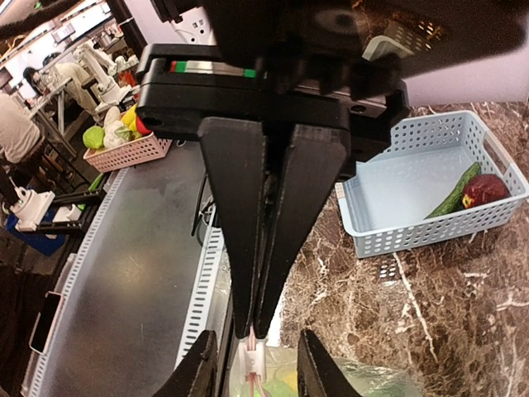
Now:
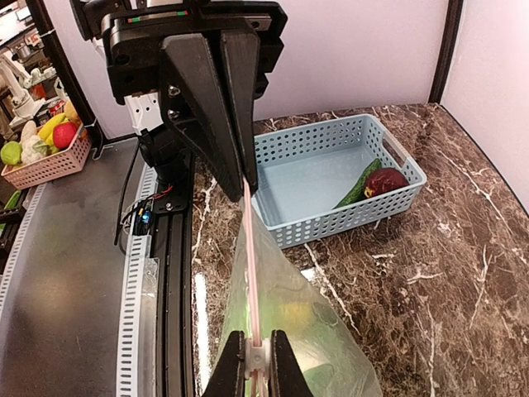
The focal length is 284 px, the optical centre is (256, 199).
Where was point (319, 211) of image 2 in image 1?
[412, 218]
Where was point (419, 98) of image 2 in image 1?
[519, 94]
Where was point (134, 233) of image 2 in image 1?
[213, 225]
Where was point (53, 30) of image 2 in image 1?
[131, 18]
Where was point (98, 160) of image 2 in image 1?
[182, 146]
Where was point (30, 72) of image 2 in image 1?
[114, 60]
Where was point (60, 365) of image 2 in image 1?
[120, 350]
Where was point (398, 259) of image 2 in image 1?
[491, 280]
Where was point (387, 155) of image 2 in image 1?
[488, 159]
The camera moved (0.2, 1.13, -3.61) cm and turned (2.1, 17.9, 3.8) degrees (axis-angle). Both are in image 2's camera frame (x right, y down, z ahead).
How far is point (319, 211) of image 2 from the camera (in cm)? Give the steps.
In image 1: (412, 218)
Lens distortion: too large to triangulate
Depth by eye ≈ 49.4 cm
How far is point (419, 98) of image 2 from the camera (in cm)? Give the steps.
In image 1: (519, 94)
Lens distortion: too large to triangulate
Depth by eye ≈ 73.2 cm
